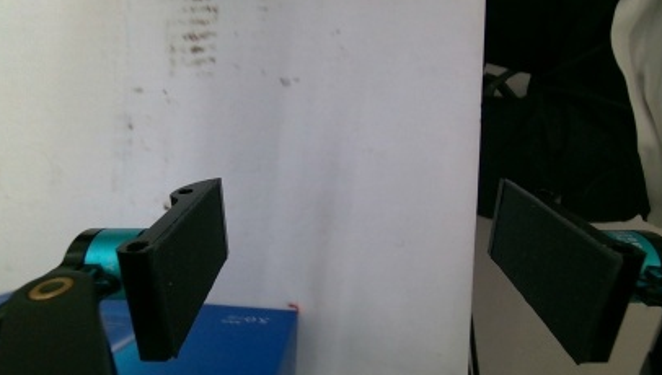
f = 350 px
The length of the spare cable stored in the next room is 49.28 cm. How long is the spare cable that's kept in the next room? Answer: 49.28 cm
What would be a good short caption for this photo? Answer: Open gripper over a white surface
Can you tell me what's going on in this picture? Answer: Two black gripper jaws with teal parts are held open above a scuffed white surface, with a blue box at the lower left and dark material at the right.
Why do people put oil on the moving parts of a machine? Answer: Oil reduces friction, so the parts move smoothly and wear out more slowly.
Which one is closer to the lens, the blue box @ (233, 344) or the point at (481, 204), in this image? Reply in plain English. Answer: The blue box @ (233, 344) is closer to the camera.
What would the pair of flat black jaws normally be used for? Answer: Gripping and holding objects
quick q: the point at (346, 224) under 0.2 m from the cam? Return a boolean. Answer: false
